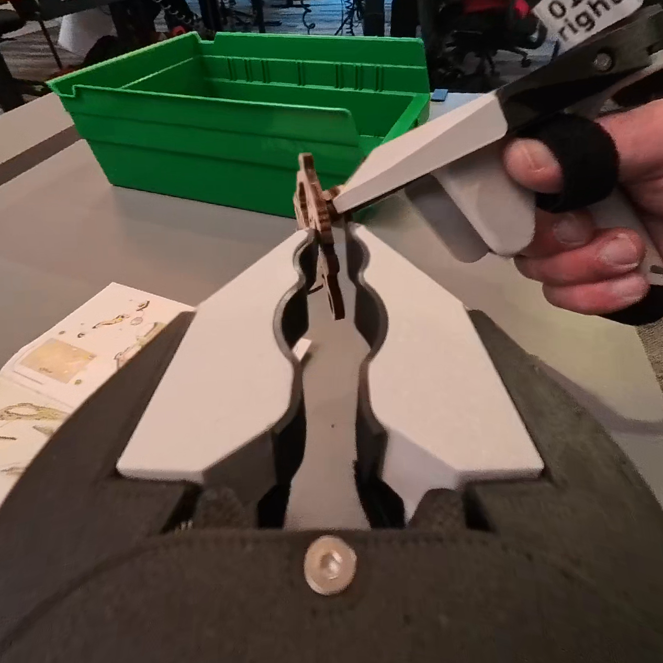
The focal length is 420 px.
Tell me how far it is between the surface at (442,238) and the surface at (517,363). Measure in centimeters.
Best guess: 11.1 centimeters.
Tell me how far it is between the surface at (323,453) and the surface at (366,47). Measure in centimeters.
Best guess: 40.2 centimeters.
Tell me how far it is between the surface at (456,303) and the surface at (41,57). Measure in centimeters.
Best guess: 508.2 centimeters.
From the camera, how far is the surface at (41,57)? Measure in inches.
The depth is 140.8 inches.
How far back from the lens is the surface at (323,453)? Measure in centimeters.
The camera is 21.5 centimeters from the surface at (323,453).
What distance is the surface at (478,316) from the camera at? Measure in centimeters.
The depth is 9.3 centimeters.
